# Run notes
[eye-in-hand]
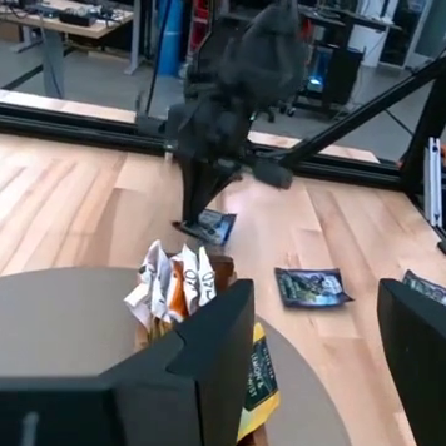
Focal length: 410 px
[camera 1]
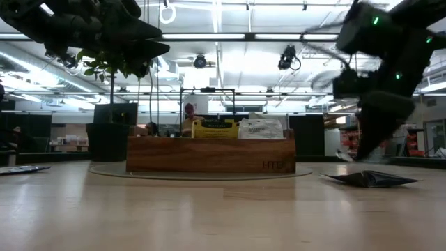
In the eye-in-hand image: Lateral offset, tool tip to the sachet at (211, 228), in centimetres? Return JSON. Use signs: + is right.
{"right_cm": -9.4}
